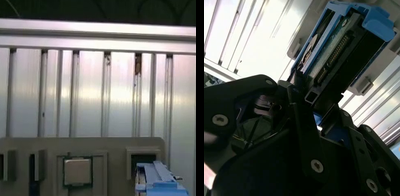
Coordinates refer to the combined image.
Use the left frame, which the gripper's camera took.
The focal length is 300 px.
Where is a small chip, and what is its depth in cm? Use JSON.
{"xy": [78, 170], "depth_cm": 36.0}
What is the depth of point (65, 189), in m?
0.361
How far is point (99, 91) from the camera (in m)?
0.382
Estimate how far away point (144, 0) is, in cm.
122.3
